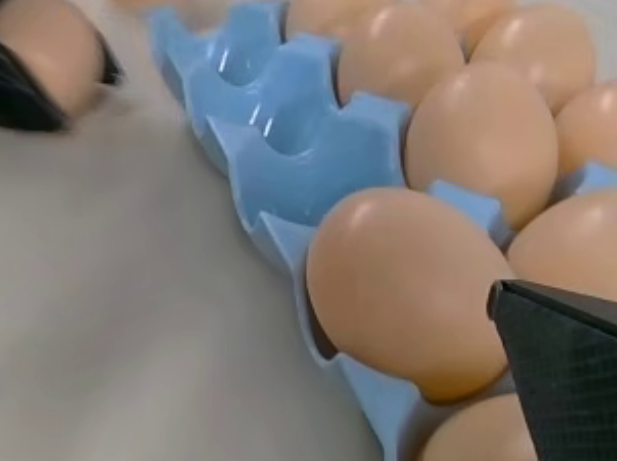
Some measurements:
> Of the point at (45,56) and the point at (560,205), which one is farther from the camera?
The point at (45,56), it's more distant.
> How far does the point at (519,39) lie from the point of view of this shot?
Close to 28 centimeters.
> Camera-to-point at (23,202) range?
Roughly 24 centimeters.
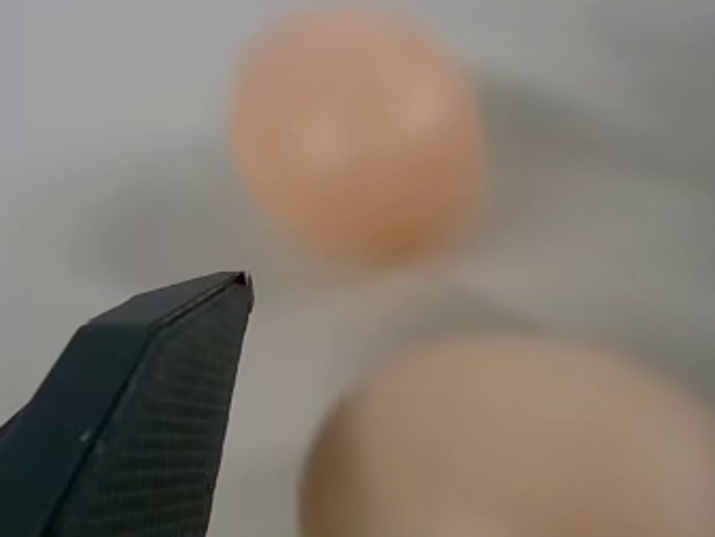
> Of the point at (612,291) and the point at (202,423), which one is farther from the camera?
The point at (612,291), it's more distant.
> How far does the point at (365,321) lie from the point of view of this shot?
Close to 14 centimeters.
> Camera-to-point at (639,504) range?
Roughly 8 centimeters.
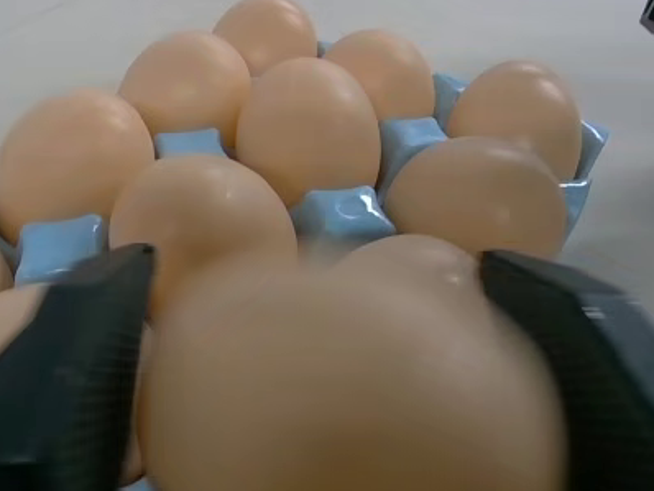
> Of the point at (165,234) and the point at (186,478), which one is farther from the camera?
The point at (165,234), it's more distant.
> How far does the point at (230,398) lie from the point of view of this shot?
Close to 7 centimeters.
> Camera-to-point at (285,115) range?
Roughly 17 centimeters.
